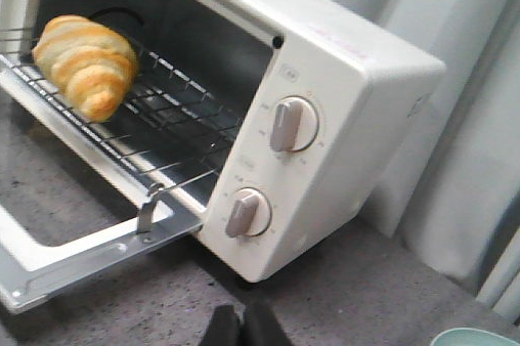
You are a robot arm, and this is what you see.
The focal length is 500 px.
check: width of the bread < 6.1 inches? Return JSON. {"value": true}
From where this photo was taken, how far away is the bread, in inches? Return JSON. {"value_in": 15.7}
